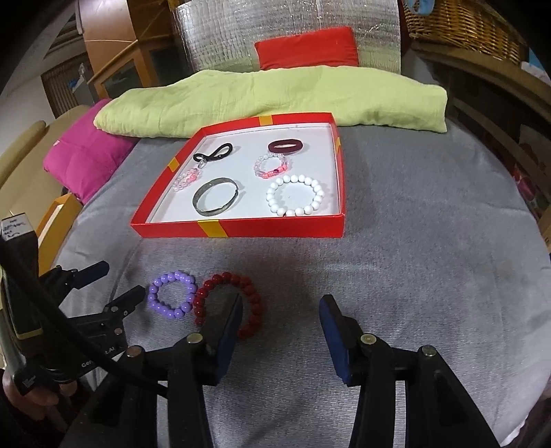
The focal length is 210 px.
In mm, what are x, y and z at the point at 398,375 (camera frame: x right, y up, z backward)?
(49, -54, -64)

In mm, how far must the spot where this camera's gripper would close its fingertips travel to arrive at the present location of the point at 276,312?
39

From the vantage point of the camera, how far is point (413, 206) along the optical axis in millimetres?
209

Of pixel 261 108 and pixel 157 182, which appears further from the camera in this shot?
pixel 261 108

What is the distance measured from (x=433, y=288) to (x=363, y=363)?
0.131 metres

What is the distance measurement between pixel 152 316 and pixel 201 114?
397mm

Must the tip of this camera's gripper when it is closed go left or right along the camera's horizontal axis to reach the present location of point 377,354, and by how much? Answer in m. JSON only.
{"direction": "right", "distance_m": 0.037}

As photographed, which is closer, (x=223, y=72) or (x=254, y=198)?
(x=254, y=198)

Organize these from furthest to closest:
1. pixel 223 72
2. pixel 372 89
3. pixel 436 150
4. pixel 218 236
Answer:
pixel 223 72 → pixel 372 89 → pixel 436 150 → pixel 218 236

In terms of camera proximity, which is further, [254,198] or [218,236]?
[254,198]

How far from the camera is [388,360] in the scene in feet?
0.204

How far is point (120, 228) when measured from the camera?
27.6 centimetres

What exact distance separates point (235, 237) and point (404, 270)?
169mm

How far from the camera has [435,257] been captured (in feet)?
0.545

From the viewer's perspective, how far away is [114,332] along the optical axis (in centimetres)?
11.7

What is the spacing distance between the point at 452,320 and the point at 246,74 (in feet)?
2.620

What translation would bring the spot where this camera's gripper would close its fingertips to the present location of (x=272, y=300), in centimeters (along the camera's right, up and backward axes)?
(-0.7, -1.1, -4.1)

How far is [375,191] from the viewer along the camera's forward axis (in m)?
0.229

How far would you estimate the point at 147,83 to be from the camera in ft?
1.997

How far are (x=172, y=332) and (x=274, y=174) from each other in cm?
21.5

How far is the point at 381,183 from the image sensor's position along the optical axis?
0.237 meters

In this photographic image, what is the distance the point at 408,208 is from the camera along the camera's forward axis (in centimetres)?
20.7

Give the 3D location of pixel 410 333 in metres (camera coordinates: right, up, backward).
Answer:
(0.103, -0.071, -0.132)

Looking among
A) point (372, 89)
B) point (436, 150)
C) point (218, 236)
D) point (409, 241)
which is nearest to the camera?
point (409, 241)

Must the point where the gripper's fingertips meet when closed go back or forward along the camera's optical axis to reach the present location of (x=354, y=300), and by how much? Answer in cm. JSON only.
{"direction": "forward", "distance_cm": 2.9}

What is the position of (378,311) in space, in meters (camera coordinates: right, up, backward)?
(0.079, -0.054, -0.149)
